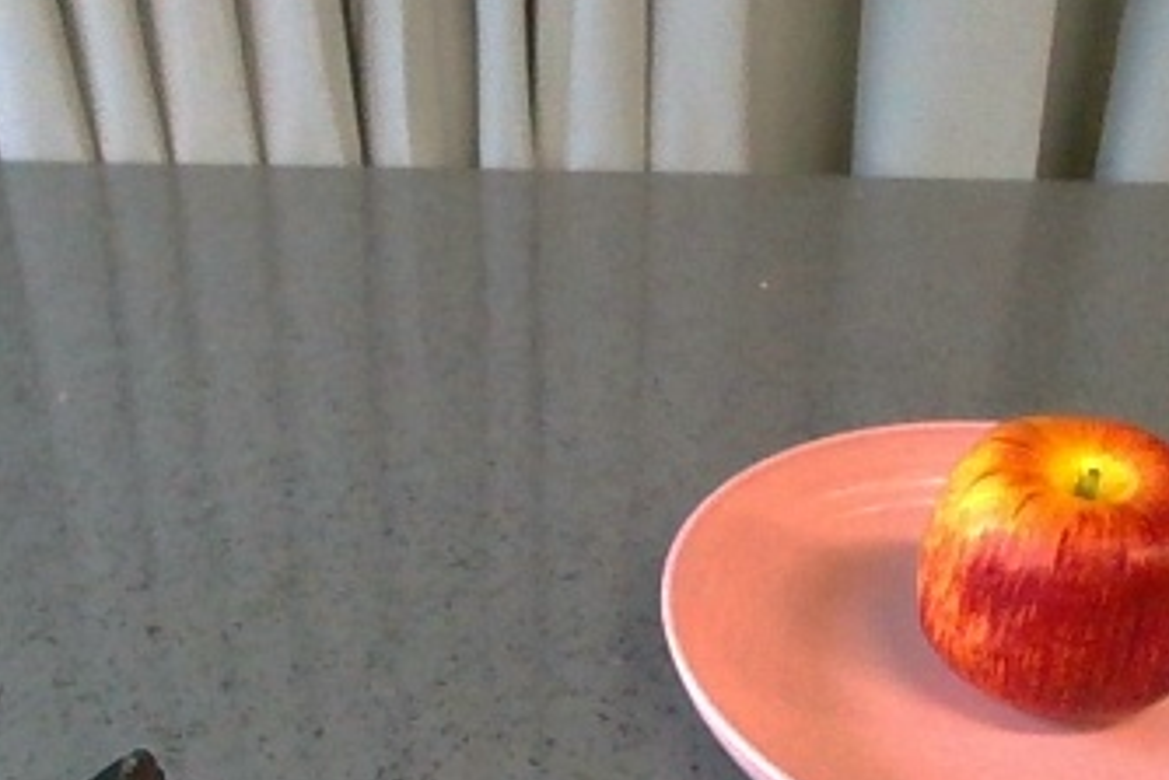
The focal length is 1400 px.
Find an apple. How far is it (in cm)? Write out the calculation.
Location: (1076, 564)
Opposite edges: (1008, 700), (1143, 431)
Span in pixels = sqrt((1143 - 1008)^2 + (700 - 431)^2) = 301 px
Physical span ≈ 7.1 cm
Depth = focal length * physical span / span in pixels = 1400 * 7.1 / 301 = 33.0 cm
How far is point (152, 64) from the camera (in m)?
0.722
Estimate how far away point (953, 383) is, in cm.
52.2
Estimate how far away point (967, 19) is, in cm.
68.3
